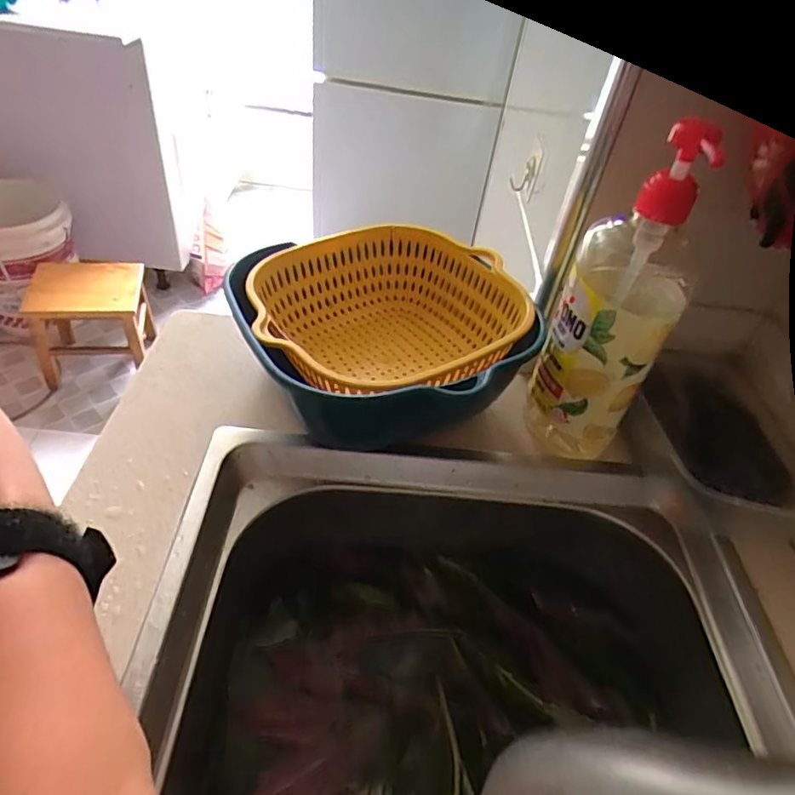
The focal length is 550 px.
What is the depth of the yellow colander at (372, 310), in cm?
52.5
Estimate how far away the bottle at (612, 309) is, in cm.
42.7
